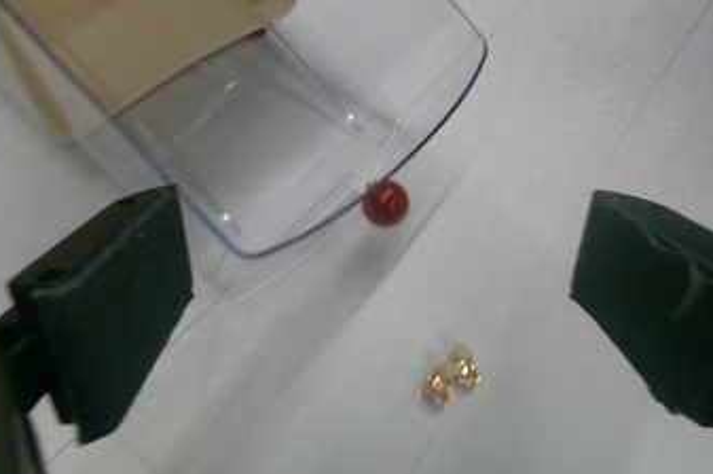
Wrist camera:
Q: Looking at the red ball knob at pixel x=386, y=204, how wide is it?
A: 1.6 cm
